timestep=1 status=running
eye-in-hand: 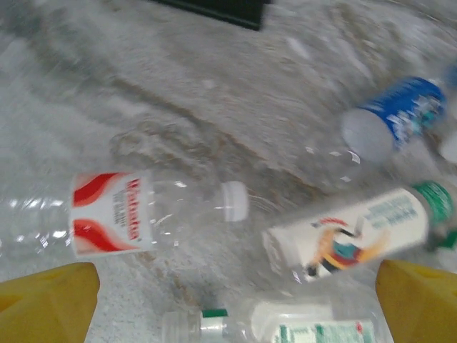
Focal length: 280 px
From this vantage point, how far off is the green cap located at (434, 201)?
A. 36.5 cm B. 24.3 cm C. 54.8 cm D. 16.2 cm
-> B
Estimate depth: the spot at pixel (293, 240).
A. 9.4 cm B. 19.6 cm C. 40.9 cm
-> B
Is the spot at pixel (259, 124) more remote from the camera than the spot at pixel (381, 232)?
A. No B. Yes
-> B
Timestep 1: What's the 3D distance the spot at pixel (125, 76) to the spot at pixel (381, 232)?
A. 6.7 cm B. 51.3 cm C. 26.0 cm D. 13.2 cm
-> C
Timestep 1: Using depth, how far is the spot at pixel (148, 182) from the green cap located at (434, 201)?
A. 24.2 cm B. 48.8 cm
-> A
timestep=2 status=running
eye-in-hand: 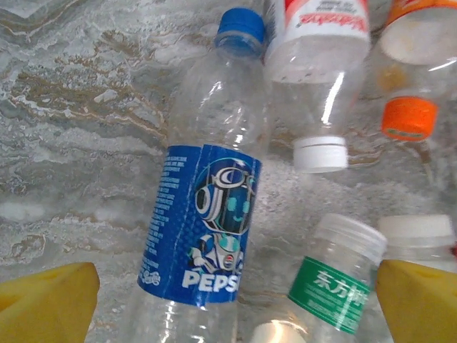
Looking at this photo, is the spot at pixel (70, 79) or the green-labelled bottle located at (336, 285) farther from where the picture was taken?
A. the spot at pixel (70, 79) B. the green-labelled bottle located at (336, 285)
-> A
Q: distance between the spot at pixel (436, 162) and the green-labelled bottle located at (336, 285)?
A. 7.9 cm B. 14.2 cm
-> B
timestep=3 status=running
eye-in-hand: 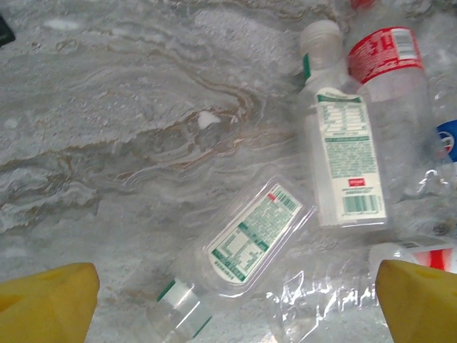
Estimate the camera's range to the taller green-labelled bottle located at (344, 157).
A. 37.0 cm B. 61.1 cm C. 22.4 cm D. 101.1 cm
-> C
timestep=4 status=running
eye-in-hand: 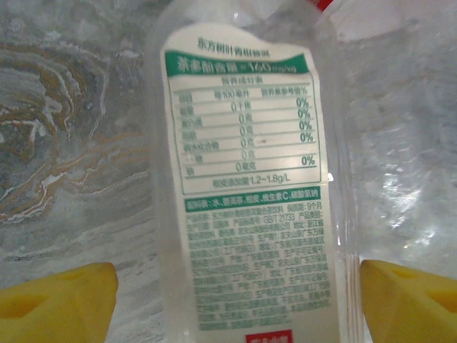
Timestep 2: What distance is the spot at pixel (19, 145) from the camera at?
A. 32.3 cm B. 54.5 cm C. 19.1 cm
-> C
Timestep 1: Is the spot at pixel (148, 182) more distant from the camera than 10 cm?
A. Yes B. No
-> A
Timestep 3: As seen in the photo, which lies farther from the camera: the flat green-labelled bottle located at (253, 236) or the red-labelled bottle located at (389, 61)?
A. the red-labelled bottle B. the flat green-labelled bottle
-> A
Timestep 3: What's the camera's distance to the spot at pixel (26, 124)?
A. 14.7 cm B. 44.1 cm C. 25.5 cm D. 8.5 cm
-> C
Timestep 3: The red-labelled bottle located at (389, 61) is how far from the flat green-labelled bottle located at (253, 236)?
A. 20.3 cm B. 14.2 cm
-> A
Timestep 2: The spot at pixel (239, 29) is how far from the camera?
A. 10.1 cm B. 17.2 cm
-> B
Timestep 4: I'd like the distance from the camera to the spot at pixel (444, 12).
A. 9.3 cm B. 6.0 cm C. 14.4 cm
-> C
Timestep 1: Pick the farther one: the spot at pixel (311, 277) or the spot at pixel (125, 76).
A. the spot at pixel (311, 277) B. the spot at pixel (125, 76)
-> B
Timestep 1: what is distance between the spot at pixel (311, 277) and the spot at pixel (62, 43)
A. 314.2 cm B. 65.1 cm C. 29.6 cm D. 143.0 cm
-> C
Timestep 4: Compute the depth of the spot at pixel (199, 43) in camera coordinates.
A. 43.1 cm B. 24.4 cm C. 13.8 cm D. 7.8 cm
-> D
